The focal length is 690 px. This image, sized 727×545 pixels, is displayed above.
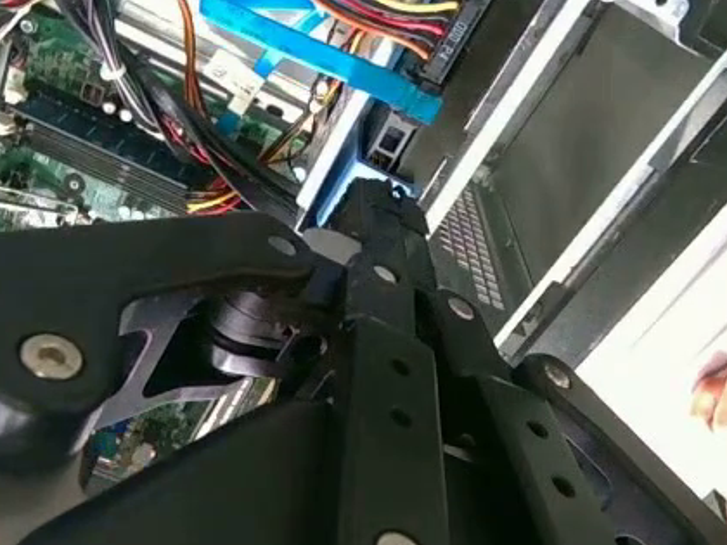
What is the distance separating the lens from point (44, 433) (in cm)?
6.5

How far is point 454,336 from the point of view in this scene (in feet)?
0.40

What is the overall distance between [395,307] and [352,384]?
0.120 feet

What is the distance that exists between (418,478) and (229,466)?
20 millimetres

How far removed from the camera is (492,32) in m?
0.19

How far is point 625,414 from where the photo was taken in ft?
1.56

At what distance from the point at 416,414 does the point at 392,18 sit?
13.6 cm

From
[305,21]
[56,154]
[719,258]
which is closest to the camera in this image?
[305,21]

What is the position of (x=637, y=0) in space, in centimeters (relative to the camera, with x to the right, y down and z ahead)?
(7.2, -7.2, 18.2)

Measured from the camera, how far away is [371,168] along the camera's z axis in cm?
21.1

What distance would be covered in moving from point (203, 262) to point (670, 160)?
0.15 meters

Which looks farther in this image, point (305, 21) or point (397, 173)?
point (305, 21)

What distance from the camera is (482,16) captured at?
0.623 ft

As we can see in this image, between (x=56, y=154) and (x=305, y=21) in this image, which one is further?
(x=56, y=154)

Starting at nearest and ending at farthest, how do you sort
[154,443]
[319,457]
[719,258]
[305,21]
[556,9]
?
[319,457], [556,9], [305,21], [719,258], [154,443]

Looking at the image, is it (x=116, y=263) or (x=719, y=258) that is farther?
(x=719, y=258)

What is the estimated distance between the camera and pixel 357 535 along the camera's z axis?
0.06 meters

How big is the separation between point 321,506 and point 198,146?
241mm

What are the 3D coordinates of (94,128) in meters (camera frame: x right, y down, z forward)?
(-0.133, -0.071, 0.331)

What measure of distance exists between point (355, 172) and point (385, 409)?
138 mm

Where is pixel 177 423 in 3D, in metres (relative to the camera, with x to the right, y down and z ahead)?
(-0.125, 0.101, 0.457)

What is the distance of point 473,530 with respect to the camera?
81 mm

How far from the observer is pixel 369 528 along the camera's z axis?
2.56 inches
